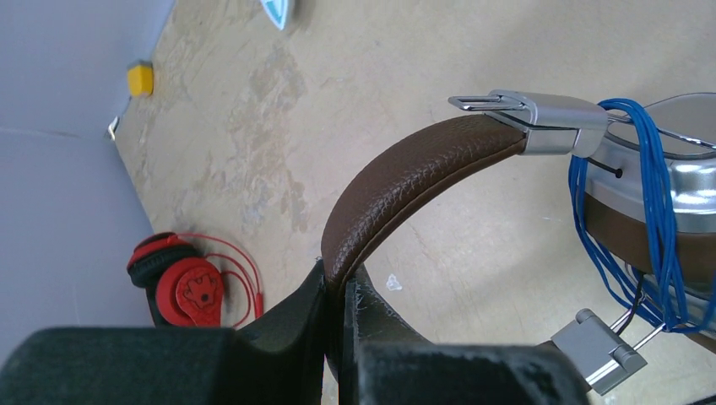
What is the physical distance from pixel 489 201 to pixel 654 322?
0.151 m

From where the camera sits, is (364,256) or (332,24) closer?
(364,256)

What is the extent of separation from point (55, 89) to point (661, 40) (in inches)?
30.61

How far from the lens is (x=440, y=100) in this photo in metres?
0.318

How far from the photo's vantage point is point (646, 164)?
0.389 ft

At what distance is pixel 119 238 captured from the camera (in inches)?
23.86

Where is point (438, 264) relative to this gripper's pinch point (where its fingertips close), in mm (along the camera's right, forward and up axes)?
(76, 179, -28)

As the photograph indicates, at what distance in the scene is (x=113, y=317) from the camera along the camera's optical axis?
0.528 meters

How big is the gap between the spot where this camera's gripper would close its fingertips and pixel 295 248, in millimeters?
286

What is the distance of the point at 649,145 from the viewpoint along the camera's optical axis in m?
0.117

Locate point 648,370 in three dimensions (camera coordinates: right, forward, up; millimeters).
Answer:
(196, 247, -113)

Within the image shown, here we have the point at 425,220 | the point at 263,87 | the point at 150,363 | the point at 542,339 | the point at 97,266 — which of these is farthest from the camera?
the point at 97,266

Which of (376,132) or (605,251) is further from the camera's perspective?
(376,132)

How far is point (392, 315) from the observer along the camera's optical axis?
0.089m

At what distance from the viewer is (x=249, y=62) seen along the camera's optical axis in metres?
0.450

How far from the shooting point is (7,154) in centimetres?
57.3

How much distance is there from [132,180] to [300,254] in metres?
0.408

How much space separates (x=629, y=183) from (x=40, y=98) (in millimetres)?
783

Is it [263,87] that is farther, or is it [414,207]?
[263,87]

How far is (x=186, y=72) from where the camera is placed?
0.527m

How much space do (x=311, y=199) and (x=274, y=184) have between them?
60mm

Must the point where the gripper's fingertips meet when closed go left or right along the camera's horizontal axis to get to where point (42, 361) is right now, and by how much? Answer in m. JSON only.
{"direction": "left", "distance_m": 0.021}

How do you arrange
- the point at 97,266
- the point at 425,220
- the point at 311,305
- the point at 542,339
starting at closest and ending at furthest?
1. the point at 311,305
2. the point at 542,339
3. the point at 425,220
4. the point at 97,266

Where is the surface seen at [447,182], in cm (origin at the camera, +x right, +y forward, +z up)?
(2.4, 10.5, 0.7)

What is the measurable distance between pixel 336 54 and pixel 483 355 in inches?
15.17

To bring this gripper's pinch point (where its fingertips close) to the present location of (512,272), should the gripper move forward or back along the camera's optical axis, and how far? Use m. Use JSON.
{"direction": "forward", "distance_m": 0.144}

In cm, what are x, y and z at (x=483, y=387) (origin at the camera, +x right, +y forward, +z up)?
(1.0, 3.1, -1.6)
